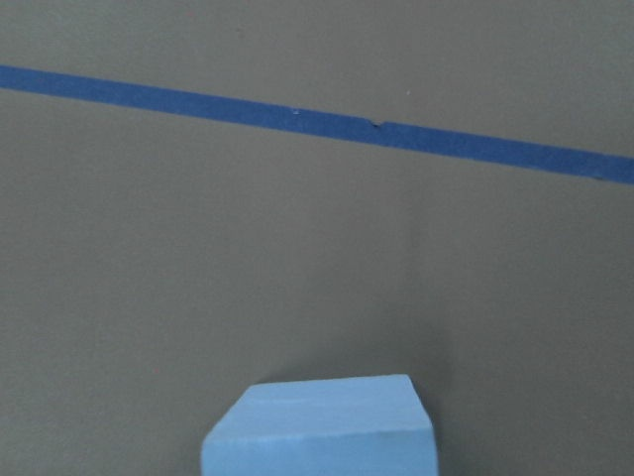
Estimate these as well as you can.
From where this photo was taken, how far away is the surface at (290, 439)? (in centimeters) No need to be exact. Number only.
12

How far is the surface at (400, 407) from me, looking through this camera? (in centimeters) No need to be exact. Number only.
13

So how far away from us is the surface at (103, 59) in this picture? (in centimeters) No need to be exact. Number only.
19

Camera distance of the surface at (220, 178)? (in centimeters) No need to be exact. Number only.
18

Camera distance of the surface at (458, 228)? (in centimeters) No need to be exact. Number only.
18

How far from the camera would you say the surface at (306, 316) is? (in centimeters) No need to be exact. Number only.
18

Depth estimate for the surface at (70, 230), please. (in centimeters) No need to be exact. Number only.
19

